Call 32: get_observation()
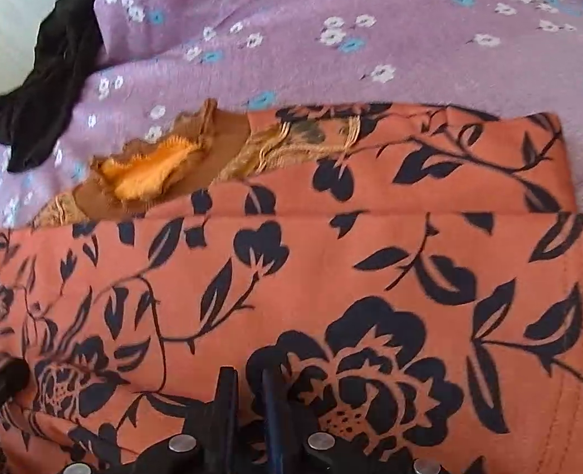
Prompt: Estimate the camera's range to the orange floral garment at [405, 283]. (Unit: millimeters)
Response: 116

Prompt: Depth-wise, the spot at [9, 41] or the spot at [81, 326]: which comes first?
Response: spot at [81, 326]

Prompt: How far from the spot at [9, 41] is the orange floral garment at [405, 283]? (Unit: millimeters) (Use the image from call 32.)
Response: 1091

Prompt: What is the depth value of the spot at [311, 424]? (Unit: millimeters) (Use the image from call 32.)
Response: 84

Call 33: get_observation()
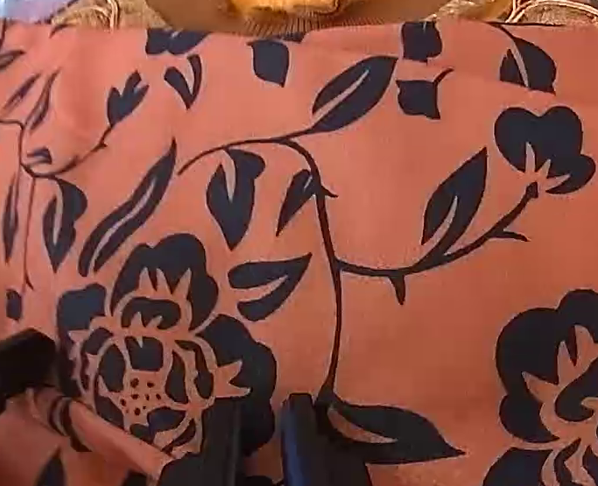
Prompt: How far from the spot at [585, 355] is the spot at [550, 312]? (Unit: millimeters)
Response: 12

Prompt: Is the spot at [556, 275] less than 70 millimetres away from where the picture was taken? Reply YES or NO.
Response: NO

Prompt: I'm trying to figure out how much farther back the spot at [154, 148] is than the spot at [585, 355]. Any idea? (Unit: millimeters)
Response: 68

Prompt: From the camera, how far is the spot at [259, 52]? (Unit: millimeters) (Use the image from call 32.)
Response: 284

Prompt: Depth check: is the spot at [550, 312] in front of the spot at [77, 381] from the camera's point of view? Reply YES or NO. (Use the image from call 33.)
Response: YES

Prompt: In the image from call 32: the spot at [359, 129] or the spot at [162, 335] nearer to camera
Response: spot at [162, 335]

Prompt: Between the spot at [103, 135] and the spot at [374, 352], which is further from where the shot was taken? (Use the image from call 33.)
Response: spot at [103, 135]

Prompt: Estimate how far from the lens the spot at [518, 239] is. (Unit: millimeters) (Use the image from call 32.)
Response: 103

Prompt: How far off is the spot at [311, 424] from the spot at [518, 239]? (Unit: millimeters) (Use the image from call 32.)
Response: 93

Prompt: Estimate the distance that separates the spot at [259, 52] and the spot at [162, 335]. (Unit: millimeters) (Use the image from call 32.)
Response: 261

